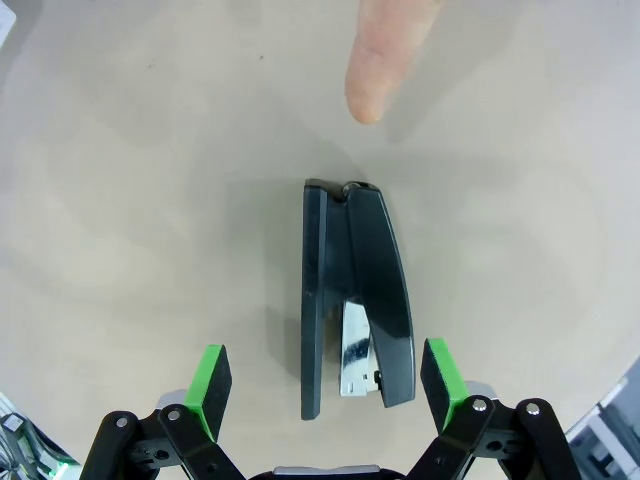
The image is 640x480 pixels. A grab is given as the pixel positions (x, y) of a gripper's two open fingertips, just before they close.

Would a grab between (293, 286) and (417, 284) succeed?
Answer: Yes

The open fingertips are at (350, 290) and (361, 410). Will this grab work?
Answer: No

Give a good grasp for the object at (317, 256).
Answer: [[284, 298], [429, 300]]

